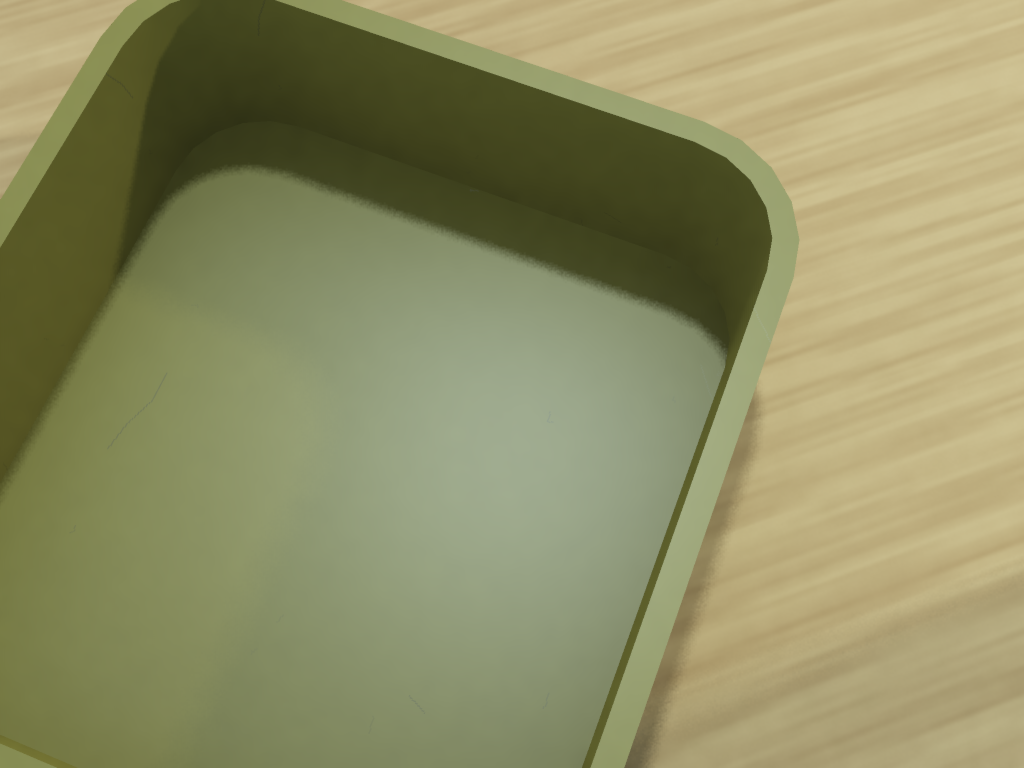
Query: Estimate the distance from the camera to pixel 137,489.
(A) 291 millimetres
(B) 704 millimetres
(C) 1095 millimetres
(D) 452 millimetres
Result: A
Query: Does the gap between the lens and pixel 477,241 exceed 100 millimetres?
(A) No
(B) Yes
Result: B
Query: What is the depth separation between pixel 191,693 and pixel 809,277, the farther of the two?
(A) 128 millimetres
(B) 42 millimetres
(C) 73 millimetres
Result: B
Query: Please tell me the depth of pixel 16,654 as seen from the camera.
(A) 579 millimetres
(B) 277 millimetres
Result: B
Query: depth of pixel 524,641
(A) 279 millimetres
(B) 412 millimetres
Result: A
